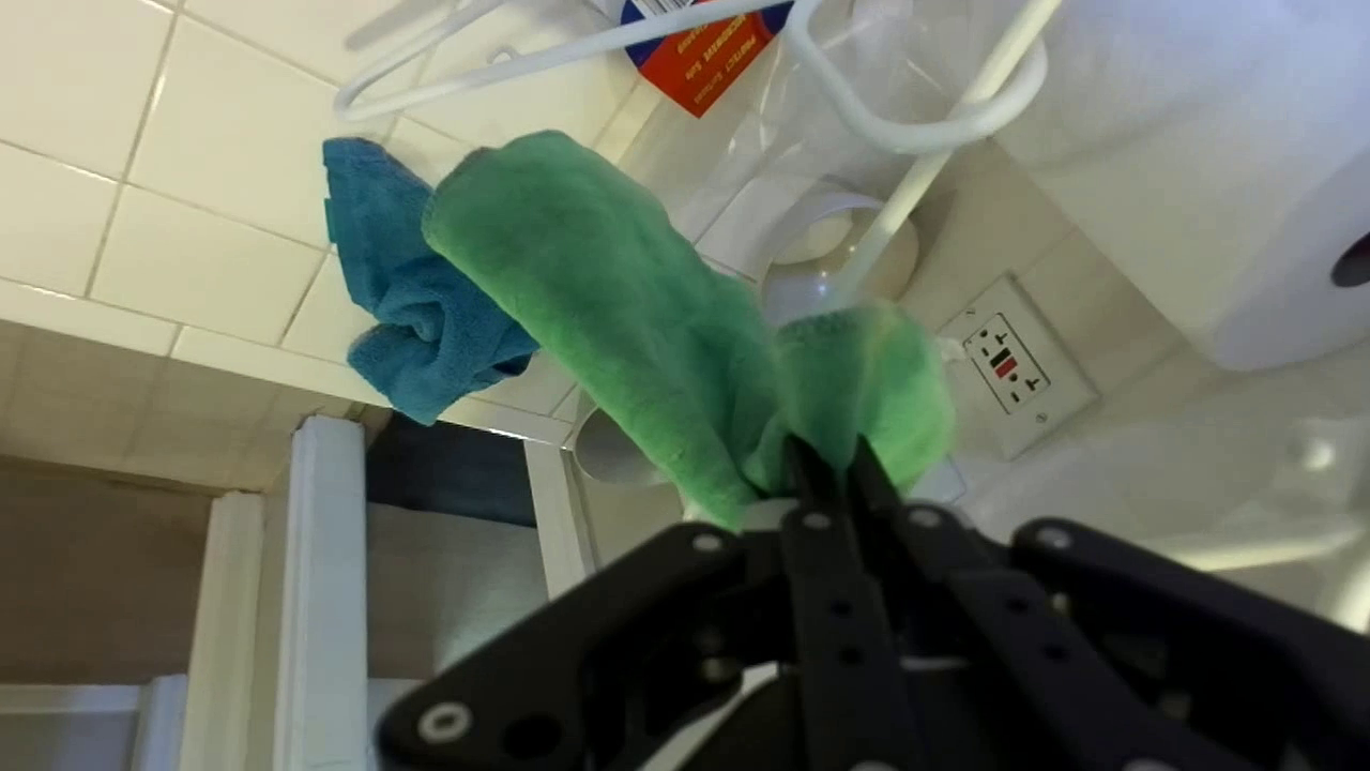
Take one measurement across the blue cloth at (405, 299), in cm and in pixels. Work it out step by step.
Physical span: about 16.3 cm
Edges: (327, 183), (469, 393)
Span in the image = sqrt((469 - 327)^2 + (393 - 183)^2) = 254 px
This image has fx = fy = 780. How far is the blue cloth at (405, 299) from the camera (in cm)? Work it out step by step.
Depth = focal length * physical span / span in the image = 780 * 16.3 / 254 = 50.1 cm
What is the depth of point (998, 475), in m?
0.535
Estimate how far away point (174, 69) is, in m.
0.418
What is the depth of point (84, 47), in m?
0.400
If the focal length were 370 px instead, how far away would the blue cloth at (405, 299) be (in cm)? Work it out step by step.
Depth = focal length * physical span / span in the image = 370 * 16.3 / 254 = 23.7 cm
